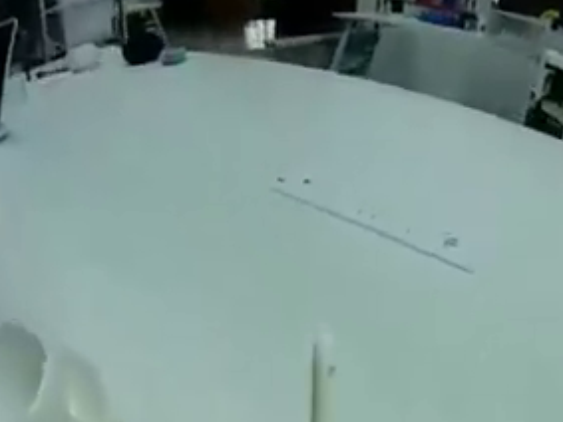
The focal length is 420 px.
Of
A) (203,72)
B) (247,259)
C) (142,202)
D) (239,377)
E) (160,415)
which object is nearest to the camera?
(160,415)

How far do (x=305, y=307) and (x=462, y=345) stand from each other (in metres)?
0.139

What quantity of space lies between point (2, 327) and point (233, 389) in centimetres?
17.7

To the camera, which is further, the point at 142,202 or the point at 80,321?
the point at 142,202

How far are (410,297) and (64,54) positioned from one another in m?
2.762

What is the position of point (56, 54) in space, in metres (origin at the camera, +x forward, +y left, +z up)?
(2.340, 1.466, 1.062)

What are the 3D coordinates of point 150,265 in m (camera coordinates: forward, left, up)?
(0.406, 0.132, -0.052)

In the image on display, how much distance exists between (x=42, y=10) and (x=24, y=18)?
352 mm

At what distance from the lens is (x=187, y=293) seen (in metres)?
0.372

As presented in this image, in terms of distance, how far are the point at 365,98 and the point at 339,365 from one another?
72.9 centimetres

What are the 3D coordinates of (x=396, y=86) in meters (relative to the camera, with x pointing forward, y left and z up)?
(1.130, -0.319, 0.361)

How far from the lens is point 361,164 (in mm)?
602

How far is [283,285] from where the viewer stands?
0.381m

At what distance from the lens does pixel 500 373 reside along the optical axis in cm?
28.6

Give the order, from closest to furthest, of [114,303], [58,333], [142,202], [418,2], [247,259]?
[58,333] < [114,303] < [247,259] < [142,202] < [418,2]

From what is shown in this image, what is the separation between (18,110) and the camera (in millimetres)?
982

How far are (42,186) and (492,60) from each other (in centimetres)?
104.9

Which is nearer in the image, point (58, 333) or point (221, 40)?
point (58, 333)

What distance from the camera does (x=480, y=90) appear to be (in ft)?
3.234

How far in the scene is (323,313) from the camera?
35.0 cm

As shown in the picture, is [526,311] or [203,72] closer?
[526,311]

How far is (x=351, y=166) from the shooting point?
596 millimetres

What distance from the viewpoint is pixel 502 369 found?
0.950ft
